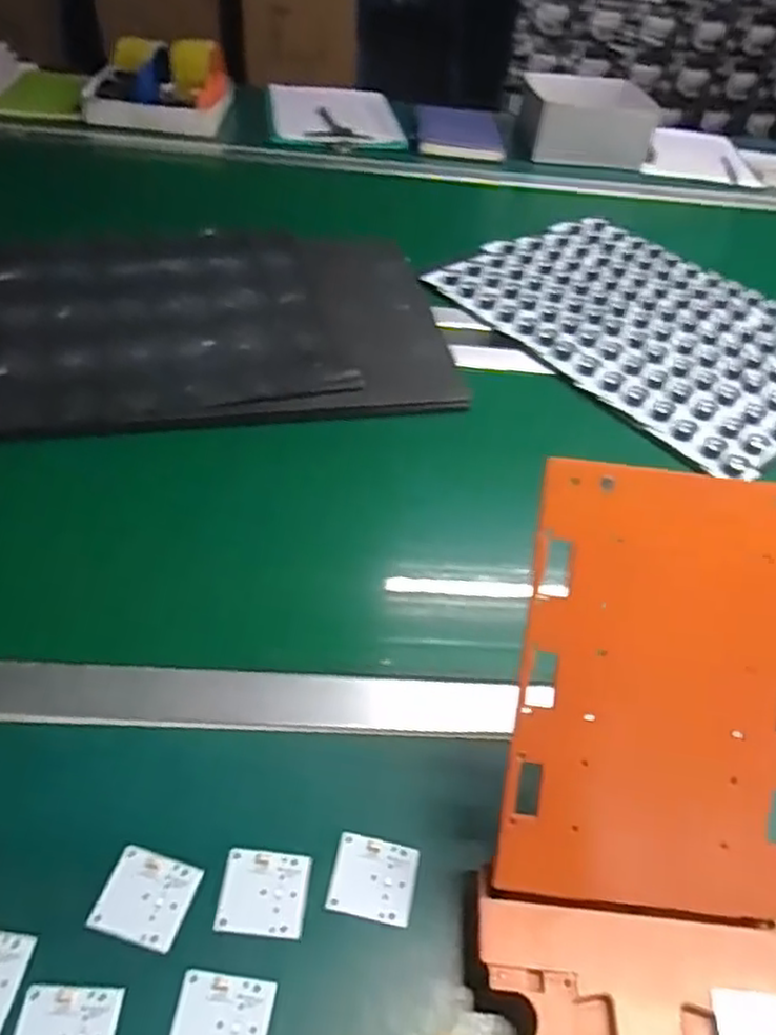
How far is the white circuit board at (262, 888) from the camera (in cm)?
42.9
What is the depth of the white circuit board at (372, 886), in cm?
44.2
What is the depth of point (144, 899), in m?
0.420
